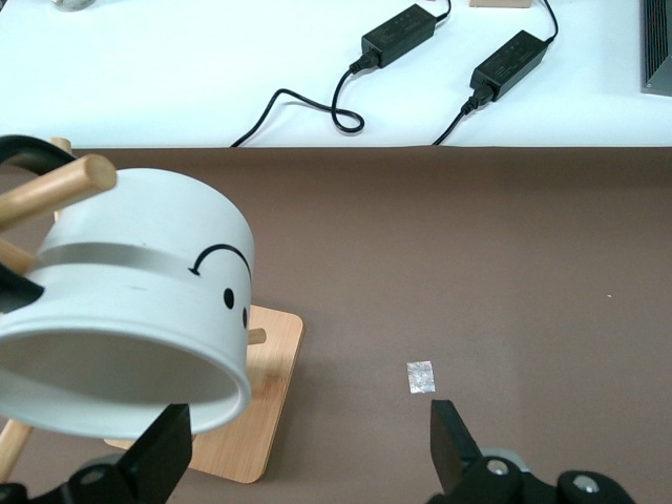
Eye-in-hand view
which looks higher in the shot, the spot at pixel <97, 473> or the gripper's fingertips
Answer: the gripper's fingertips
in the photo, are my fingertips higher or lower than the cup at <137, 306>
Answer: lower
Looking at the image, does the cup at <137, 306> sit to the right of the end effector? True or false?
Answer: false
